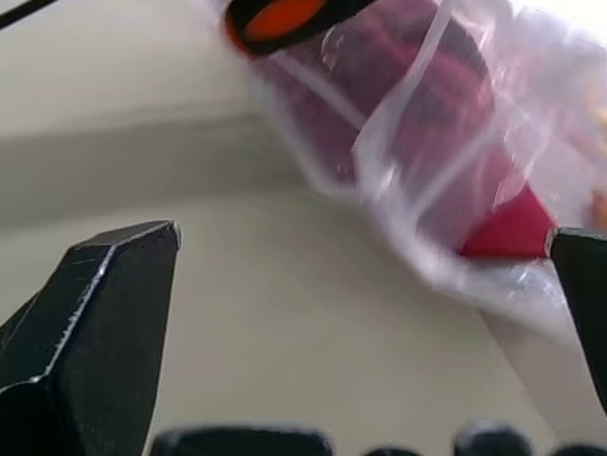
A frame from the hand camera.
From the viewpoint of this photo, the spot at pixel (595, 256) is 8.8 centimetres away.
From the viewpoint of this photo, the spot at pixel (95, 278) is 7.2 centimetres away.
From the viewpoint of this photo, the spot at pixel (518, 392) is 25.3 centimetres away.
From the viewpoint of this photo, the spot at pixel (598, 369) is 9.0 centimetres away.
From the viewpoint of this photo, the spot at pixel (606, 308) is 8.6 centimetres away.
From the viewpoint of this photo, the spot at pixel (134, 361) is 7.9 centimetres away.
